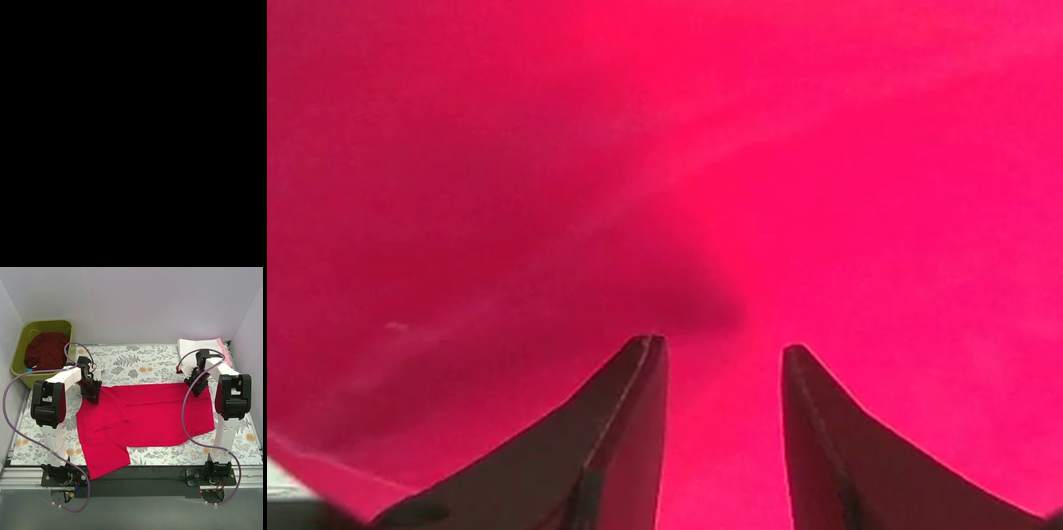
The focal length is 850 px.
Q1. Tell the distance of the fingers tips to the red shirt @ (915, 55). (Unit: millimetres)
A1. Roughly 64 mm

